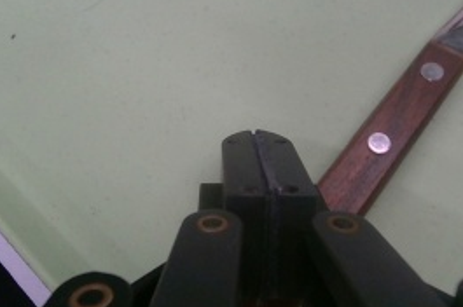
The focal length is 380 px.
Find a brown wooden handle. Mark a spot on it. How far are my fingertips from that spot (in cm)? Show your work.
Where the fingertips would meet: at (249, 166), depth ≈ 11.2 cm
Brown wooden handle: at (355, 178), depth ≈ 10.4 cm
Ahead = object depth − fingertip depth = 10.4 − 11.2 = -0.8 cm
Right of the fingertips ≈ 2.8 cm
Down from the fingertips ≈ 0.3 cm
Straight-line distance = √(ahead² + right² + down²) = √((-0.8)² + 2.8² + 0.3²) = 2.9 cm
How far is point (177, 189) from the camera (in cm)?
12.4
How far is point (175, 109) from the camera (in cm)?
13.5
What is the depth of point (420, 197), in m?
0.108
